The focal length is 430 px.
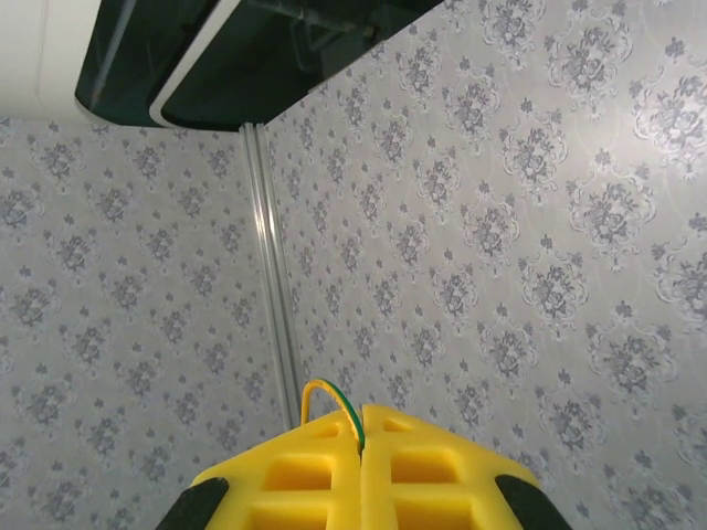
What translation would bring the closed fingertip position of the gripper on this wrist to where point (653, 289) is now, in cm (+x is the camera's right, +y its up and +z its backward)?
(23.9, 1.6, -25.0)

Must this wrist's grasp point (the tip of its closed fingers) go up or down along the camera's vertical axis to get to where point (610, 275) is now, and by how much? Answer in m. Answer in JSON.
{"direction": "up", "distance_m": 0.027}

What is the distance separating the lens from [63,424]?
567 mm

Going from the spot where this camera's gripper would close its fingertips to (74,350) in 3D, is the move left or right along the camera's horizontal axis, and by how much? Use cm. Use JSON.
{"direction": "left", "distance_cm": 38.3}

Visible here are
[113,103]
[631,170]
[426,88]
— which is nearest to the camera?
[631,170]

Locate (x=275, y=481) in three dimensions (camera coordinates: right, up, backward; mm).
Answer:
(-13, -35, -69)

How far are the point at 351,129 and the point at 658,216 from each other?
381 mm

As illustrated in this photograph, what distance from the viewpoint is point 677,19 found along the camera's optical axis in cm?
31.1

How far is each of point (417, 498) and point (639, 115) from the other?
38.2cm

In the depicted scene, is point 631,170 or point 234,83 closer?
point 631,170

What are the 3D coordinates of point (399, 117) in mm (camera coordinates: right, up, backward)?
(54, 180, -523)

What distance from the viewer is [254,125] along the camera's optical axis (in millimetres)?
762

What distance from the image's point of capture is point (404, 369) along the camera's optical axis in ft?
1.88

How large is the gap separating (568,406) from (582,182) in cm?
21.0

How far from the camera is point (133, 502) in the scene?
610mm

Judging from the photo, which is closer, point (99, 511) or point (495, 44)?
point (495, 44)

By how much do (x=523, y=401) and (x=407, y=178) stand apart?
283mm

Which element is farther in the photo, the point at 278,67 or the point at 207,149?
the point at 278,67

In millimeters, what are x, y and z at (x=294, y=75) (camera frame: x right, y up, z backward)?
(-472, 1478, -3343)

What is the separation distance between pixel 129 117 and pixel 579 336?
323.6 centimetres

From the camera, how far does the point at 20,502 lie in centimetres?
53.3

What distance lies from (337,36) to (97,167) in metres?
2.88

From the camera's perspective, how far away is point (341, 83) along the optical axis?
59.3 centimetres

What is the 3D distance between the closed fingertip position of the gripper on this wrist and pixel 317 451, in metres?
0.02

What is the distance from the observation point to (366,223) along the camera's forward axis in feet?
1.95

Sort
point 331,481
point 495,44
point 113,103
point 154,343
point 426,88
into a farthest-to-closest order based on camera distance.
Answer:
point 113,103
point 154,343
point 426,88
point 495,44
point 331,481

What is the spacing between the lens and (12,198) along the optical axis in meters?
0.56
